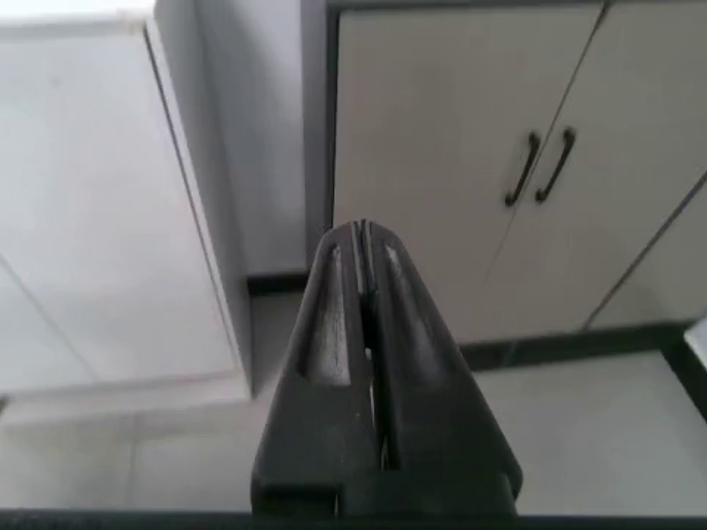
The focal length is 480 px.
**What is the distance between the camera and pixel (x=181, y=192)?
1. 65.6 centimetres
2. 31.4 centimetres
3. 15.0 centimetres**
1. 65.6 centimetres

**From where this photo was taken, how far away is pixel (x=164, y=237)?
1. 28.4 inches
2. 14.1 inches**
1. 28.4 inches

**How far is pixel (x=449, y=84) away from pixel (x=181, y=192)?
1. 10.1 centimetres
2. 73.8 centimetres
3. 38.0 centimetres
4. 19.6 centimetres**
3. 38.0 centimetres

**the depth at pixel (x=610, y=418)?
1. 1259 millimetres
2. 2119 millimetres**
1. 1259 millimetres

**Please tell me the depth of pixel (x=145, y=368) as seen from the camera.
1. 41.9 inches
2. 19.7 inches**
1. 41.9 inches

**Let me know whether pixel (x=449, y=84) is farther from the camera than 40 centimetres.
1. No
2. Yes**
2. Yes

